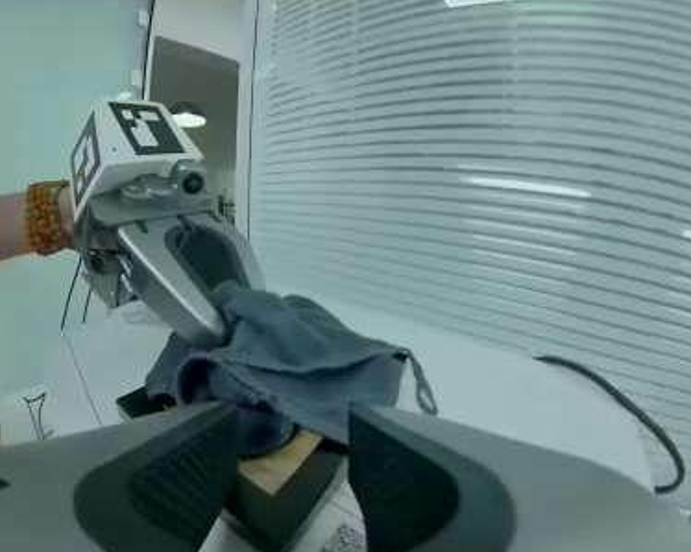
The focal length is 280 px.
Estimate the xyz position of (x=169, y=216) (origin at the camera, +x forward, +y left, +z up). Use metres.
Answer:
(0.171, 0.125, 0.043)

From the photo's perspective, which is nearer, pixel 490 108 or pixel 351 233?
pixel 490 108

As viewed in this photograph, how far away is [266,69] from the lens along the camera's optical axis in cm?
57.4

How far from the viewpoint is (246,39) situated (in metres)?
0.568

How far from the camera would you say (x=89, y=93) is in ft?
2.622

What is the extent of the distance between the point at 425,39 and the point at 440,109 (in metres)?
0.136

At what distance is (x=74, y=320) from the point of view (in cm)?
91.1

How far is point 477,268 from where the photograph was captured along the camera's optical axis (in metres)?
0.433

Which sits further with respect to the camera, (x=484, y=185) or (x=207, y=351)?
(x=484, y=185)

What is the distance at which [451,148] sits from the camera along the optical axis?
42.3 centimetres

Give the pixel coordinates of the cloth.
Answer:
(305, 342)

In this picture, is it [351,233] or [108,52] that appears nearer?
[351,233]

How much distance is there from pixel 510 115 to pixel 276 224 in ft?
1.679

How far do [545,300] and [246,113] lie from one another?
2.435 ft

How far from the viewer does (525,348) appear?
40.5cm

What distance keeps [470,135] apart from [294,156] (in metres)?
0.361

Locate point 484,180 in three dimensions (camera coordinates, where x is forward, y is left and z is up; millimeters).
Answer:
(406, -218, 145)

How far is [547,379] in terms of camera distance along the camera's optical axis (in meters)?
0.198
